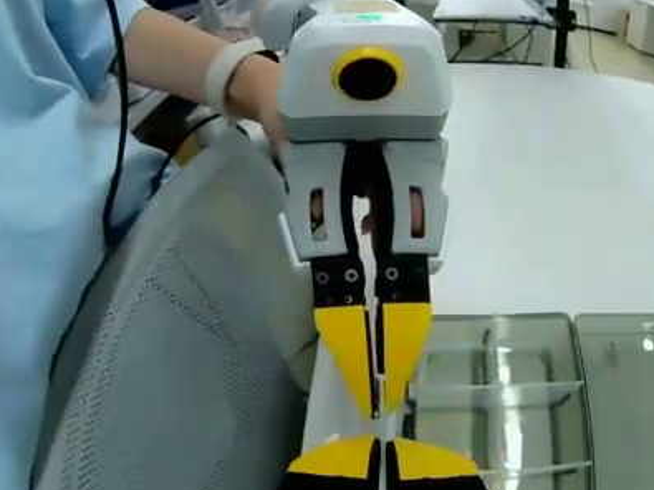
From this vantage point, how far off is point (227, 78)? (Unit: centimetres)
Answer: 23.8 cm
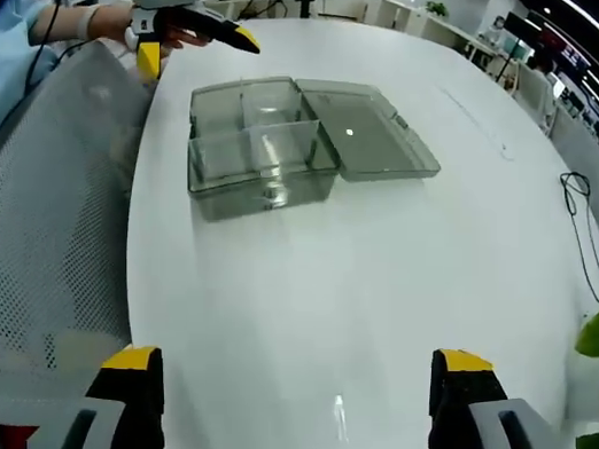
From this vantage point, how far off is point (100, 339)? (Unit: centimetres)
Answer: 13.7 cm
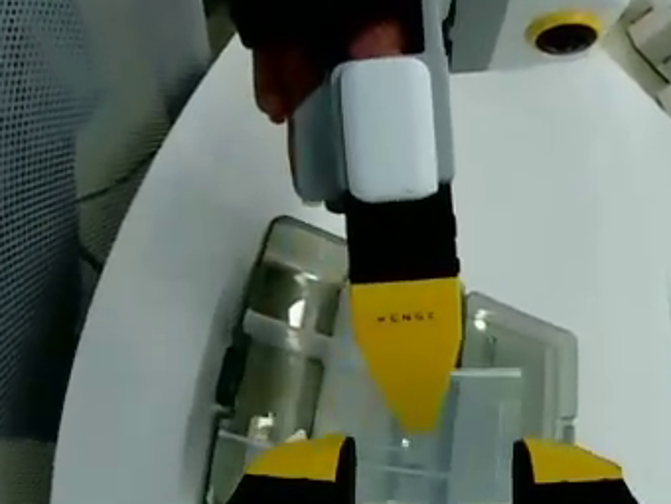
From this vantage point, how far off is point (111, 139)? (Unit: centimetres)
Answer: 24.0 cm
